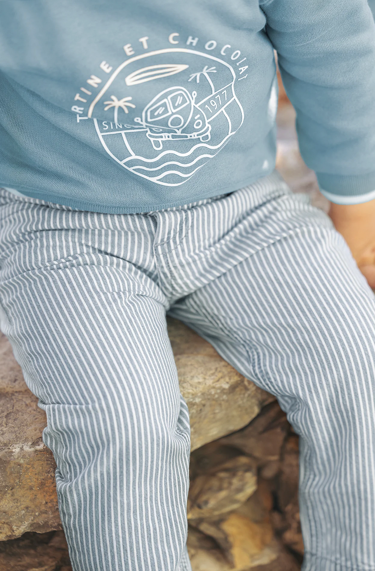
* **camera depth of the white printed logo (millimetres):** 539
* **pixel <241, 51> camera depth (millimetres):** 548
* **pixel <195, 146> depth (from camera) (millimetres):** 568
